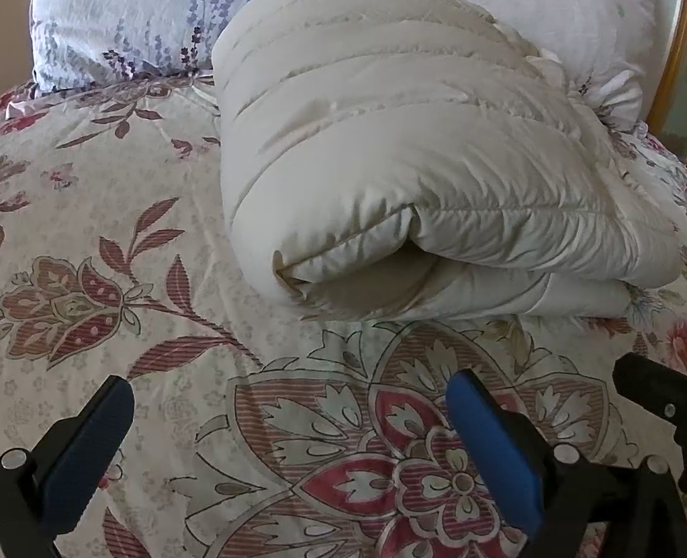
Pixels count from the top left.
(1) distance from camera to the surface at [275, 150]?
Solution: 11.9 cm
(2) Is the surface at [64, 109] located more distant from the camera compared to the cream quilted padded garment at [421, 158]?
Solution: yes
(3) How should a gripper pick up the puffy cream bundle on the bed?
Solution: Pinch a thick fold of the fabric firmly and lift slowly, so that the bundle doesn't slip or unroll.
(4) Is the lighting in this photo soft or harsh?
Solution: The lighting is soft and fairly even, with no harsh shadows.
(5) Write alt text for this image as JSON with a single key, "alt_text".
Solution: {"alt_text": "A folded cream quilted item on a bed with a floral cover, with pillows behind it and blue-padded gripper fingers in the foreground."}
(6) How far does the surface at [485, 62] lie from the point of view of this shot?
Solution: 14.2 cm
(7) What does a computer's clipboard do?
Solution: It temporarily holds text, images or files that you copy or cut so you can paste them elsewhere.
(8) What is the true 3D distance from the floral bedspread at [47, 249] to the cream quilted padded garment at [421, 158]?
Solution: 20.6 cm
